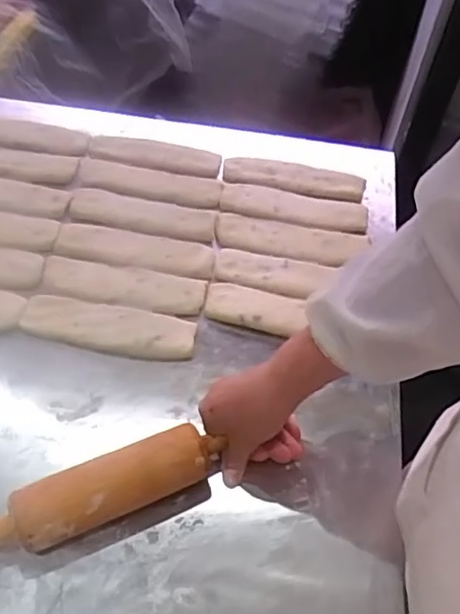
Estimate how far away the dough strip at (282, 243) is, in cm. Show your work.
Endpoints: (215, 224), (364, 249)
True size ~ 18.3 cm
Apparent size = sqrt((364 - 215)**2 + (249 - 224)**2) = 151 px
Focal length ~ 590 px
Distance from the camera = focal length * true size / apparent size = 590 * 18.3 / 151 = 71.5 cm
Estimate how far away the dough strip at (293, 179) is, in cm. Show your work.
Endpoints: (222, 165), (364, 191)
True size ~ 18.8 cm
Apparent size = sqrt((364 - 222)**2 + (191 - 165)**2) = 144 px
Distance from the camera = focal length * true size / apparent size = 590 * 18.8 / 144 = 77.0 cm
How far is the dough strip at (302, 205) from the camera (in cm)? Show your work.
Endpoints: (220, 195), (367, 220)
True size ~ 18.7 cm
Apparent size = sqrt((367 - 220)**2 + (220 - 195)**2) = 149 px
Distance from the camera = focal length * true size / apparent size = 590 * 18.7 / 149 = 74.0 cm
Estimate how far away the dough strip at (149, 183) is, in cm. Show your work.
Endpoints: (77, 172), (220, 196)
True size ~ 18.8 cm
Apparent size = sqrt((220 - 77)**2 + (196 - 172)**2) = 145 px
Distance from the camera = focal length * true size / apparent size = 590 * 18.8 / 145 = 76.5 cm
